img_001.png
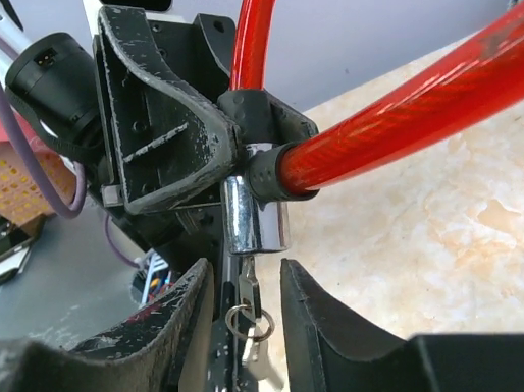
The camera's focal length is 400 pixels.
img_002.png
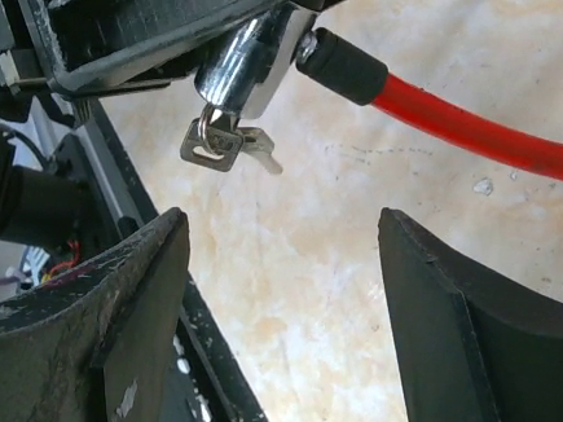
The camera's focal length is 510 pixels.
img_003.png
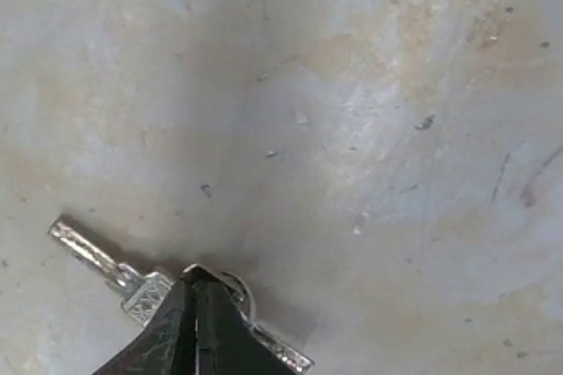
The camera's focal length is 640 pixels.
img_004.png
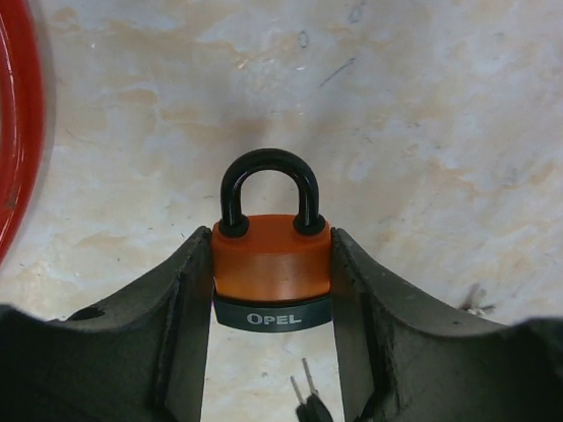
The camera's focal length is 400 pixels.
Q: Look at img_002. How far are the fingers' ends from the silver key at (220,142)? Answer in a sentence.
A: The gap from the gripper tips to the silver key at (220,142) is around 3.0 cm.
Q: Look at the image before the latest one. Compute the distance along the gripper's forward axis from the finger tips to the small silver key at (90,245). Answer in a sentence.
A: The remaining forward travel before the fingers are even with the small silver key at (90,245) is 1.2 cm.
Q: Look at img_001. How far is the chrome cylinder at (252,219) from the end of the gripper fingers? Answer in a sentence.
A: The gap between the jaw tips and the chrome cylinder at (252,219) is about 2.1 cm.
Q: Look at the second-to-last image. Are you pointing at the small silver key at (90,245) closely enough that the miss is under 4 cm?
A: yes
